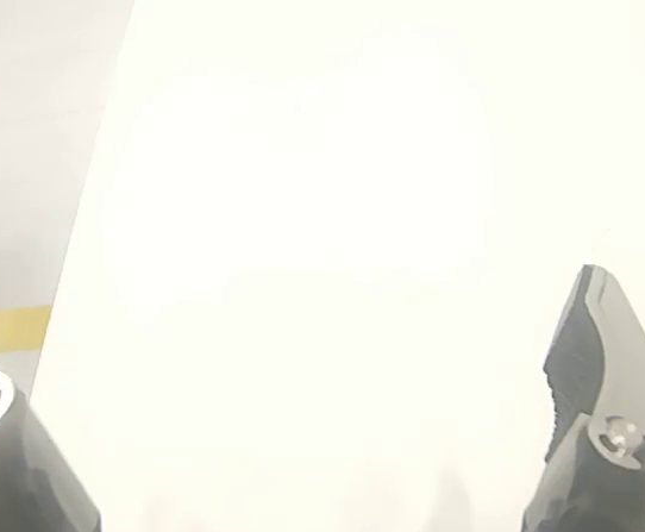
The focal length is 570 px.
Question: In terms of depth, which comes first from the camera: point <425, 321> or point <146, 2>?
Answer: point <425, 321>

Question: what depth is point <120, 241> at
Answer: 33.4 cm

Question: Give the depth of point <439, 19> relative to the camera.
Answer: 41.3 cm

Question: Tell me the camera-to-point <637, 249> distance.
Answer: 28.5 cm

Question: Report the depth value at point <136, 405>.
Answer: 27.1 cm

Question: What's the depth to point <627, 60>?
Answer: 36.2 cm

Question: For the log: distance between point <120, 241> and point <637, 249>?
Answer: 27.9 cm

